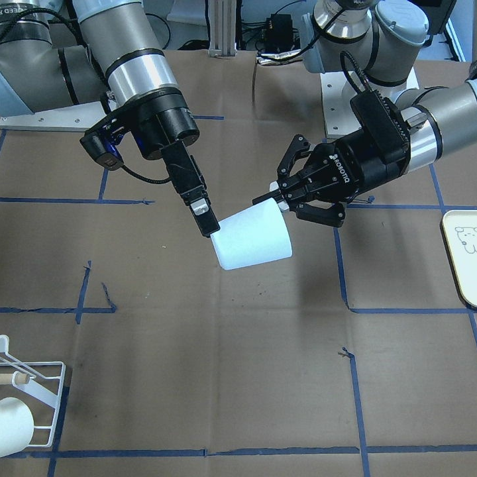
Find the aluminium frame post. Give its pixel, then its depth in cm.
(222, 12), 109.0 cm
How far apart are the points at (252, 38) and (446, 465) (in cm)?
205.3
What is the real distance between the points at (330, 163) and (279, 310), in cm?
36.9
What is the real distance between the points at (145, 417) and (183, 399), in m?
0.066
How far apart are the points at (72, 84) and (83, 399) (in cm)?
49.7
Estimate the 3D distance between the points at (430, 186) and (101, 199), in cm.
71.2
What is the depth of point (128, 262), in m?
0.899
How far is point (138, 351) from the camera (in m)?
0.806
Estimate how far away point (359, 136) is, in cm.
55.3
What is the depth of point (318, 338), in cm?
83.5
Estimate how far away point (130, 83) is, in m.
0.527
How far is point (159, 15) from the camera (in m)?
2.312
